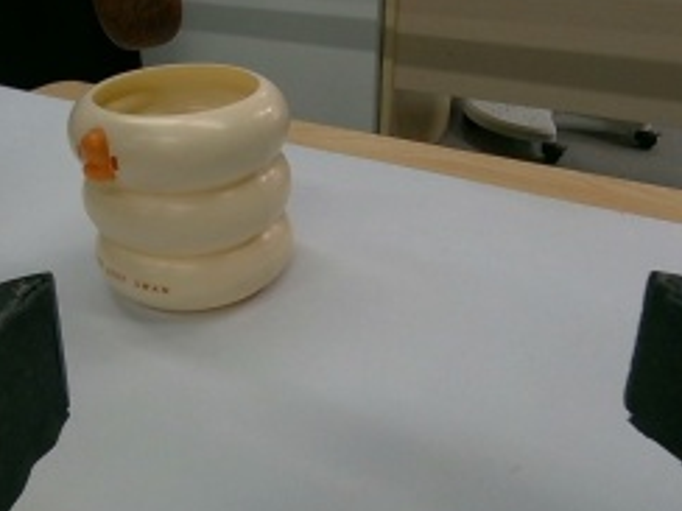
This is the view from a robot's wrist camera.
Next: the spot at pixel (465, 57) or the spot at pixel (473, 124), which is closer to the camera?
The spot at pixel (465, 57).
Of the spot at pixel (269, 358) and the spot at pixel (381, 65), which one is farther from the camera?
The spot at pixel (381, 65).
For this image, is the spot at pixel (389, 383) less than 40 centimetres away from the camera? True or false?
True.
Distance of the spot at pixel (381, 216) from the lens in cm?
Approximately 38.1 centimetres.
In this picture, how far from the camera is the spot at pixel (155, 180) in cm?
Approximately 24.9 centimetres.
